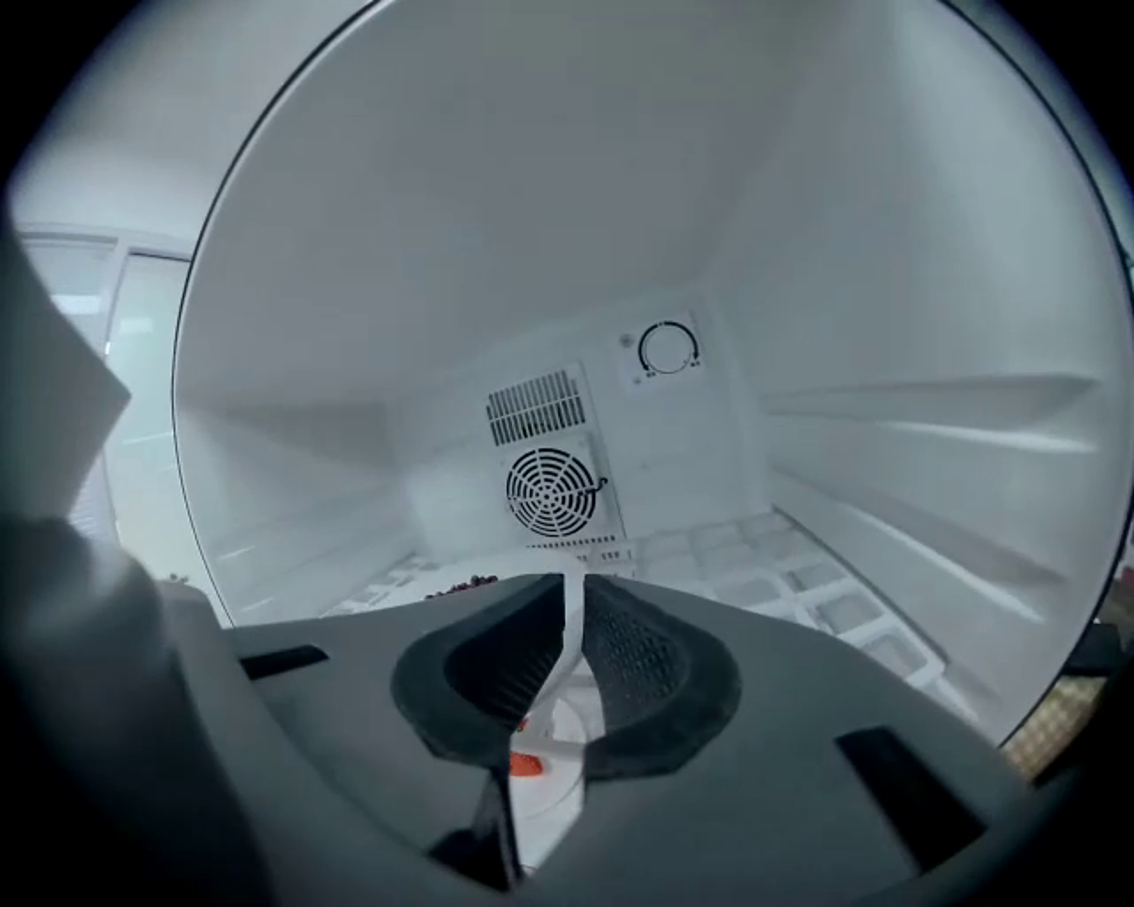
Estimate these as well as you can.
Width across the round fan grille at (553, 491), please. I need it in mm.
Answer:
That'd be about 81 mm.
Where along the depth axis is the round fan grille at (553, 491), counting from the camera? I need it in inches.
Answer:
It's 8.7 in away.
